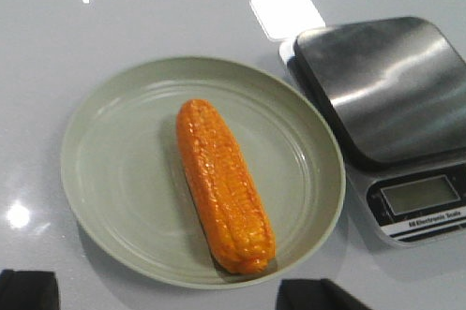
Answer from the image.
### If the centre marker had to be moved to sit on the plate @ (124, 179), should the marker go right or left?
left

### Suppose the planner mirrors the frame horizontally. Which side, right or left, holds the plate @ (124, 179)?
right

